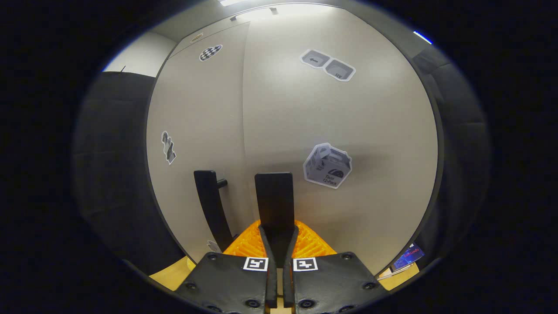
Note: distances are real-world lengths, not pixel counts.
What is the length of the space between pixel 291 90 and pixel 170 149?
20.4 cm

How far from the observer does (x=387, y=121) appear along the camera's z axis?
0.378 feet

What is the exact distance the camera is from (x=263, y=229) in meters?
0.110

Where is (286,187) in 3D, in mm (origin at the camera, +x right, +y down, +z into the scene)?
(5, 24, 108)

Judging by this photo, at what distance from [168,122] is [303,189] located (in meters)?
0.240

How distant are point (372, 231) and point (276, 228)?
5.14 inches

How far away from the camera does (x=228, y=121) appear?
0.497 ft

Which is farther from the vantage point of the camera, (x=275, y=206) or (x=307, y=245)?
(x=275, y=206)

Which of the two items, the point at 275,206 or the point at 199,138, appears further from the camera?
the point at 199,138

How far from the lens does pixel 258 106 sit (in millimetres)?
143

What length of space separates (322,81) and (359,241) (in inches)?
8.99

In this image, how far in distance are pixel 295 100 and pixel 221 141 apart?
0.323ft

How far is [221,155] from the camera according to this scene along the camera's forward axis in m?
0.158

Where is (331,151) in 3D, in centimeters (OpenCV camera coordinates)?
(5.1, -1.1, 13.3)

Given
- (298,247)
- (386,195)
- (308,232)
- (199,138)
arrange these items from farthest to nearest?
(199,138) > (386,195) > (308,232) > (298,247)

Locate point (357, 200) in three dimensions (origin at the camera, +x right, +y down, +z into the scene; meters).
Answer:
(0.085, 0.050, 0.133)

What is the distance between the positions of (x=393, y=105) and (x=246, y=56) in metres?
0.197

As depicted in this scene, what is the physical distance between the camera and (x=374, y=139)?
122 millimetres

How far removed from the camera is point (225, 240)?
0.132 m

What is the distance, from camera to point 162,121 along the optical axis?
7.01 inches

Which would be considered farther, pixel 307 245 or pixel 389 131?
pixel 389 131

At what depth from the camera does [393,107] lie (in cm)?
11.1

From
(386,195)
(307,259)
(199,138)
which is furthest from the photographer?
(199,138)
